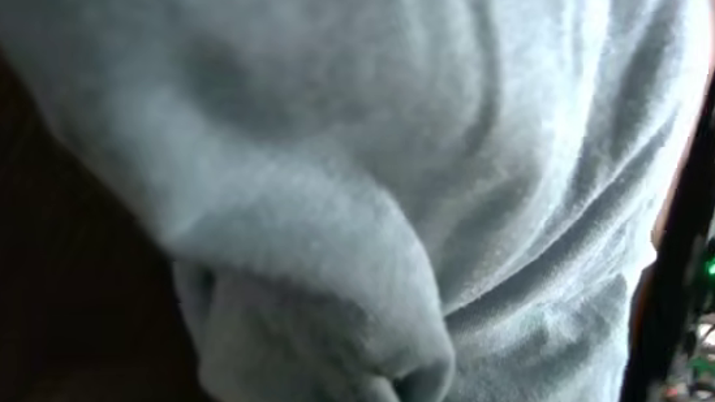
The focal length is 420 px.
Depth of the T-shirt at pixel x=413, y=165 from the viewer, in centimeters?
approximately 9.3 centimeters

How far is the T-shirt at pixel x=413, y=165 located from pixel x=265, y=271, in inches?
approximately 1.6 inches

